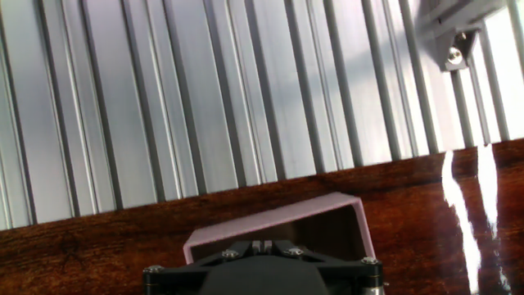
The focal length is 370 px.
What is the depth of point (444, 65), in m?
0.387
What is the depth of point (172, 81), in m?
0.367
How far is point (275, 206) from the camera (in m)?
0.370
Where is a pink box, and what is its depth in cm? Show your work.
Position in the image: (321, 222)
Edges: (197, 229), (367, 226)
Apparent span = √((367 - 197)² + (229 - 226)²) = 170 px
Actual span ≈ 15.8 cm
Depth = focal length × actual span / apparent span = 370 × 15.8 / 170 = 34.4 cm
